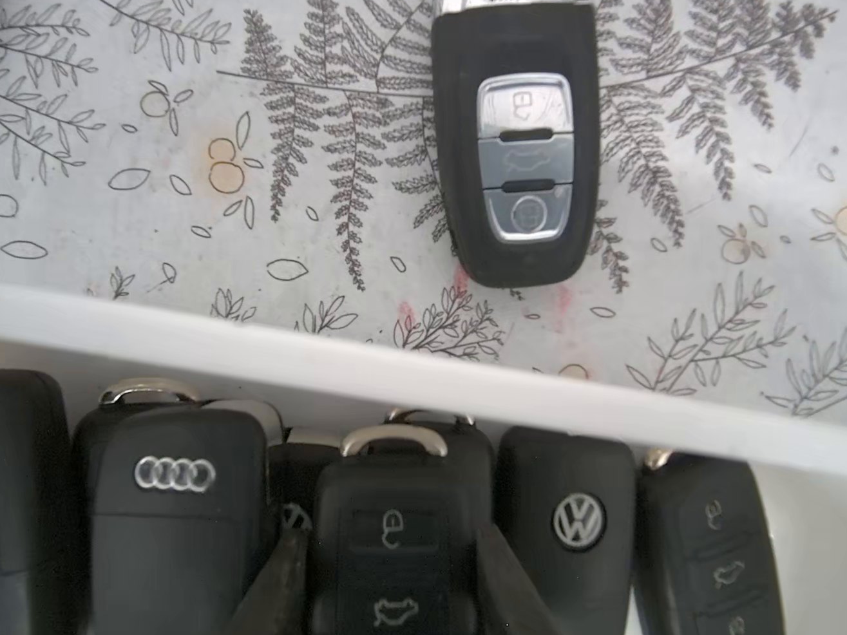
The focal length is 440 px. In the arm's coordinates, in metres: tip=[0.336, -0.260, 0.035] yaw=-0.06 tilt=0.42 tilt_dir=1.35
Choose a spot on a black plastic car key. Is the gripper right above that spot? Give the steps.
Black plastic car key: pixel (393, 552)
Spot straight below the gripper: (384, 545)
Gap right in the image ≈ 0.001 m
Gap up in the image ≈ 0.008 m
Image right, in the arm's axes = (cos(yaw), sin(yaw)) = (cos(-0.06), sin(-0.06)) = (0.998, -0.060)
Image up, in the arm's axes = (-sin(yaw), cos(yaw)) = (0.060, 0.998)
Move = gap right · image right + gap up · image up = 0.001 · (0.998, -0.060) + 0.008 · (0.060, 0.998) = (0.001, 0.008) m
Target = tip + move = (0.336, -0.260) + (0.001, 0.008) = (0.337, -0.252) m
Length of the move = √(0.001² + 0.008²) = 0.008 m
Lined up (within 0.02 m)? 0.008 < 0.02, so yes
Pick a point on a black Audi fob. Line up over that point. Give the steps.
Black Audi fob: pixel (522, 138)
Spot straight below the gripper: (384, 545)
Gap right in the image ≈ 0.033 m
Gap up in the image ≈ 0.085 m
Image right, in the arm's axes = (cos(yaw), sin(yaw)) = (cos(-0.06), sin(-0.06)) = (0.998, -0.060)
Image up, in the arm's axes = (-sin(yaw), cos(yaw)) = (0.060, 0.998)
Move = gap right · image right + gap up · image up = 0.033 · (0.998, -0.060) + 0.085 · (0.060, 0.998) = (0.038, 0.083) m
Target = tip + move = (0.336, -0.260) + (0.038, 0.083) = (0.374, -0.177) m
Length of the move = √(0.038² + 0.083²) = 0.091 m
Lined up already (within 0.02 m)? 0.091 ≥ 0.02, so no
